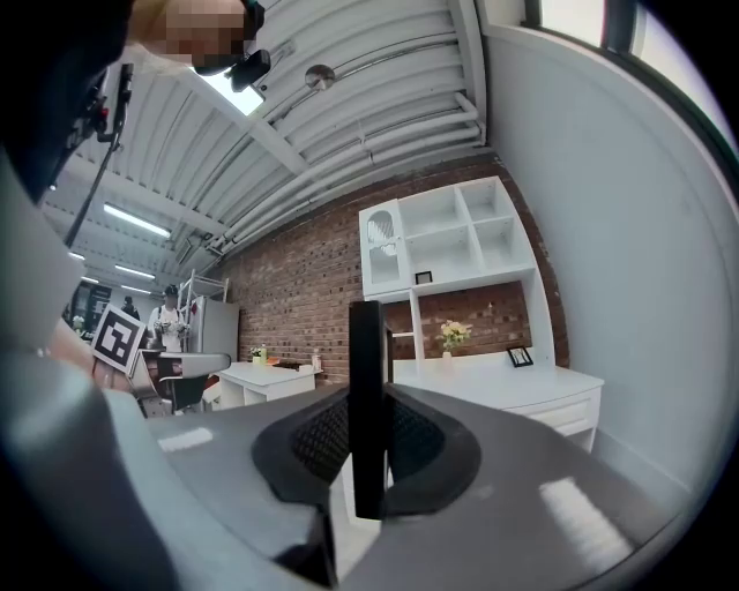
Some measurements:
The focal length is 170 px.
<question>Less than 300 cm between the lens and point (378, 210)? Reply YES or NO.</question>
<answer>YES</answer>
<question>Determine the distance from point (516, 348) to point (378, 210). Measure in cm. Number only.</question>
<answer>124.6</answer>
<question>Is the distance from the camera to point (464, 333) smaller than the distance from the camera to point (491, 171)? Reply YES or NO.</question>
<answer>YES</answer>
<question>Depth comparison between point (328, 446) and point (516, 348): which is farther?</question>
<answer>point (516, 348)</answer>
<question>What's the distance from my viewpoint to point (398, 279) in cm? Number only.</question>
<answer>97.8</answer>
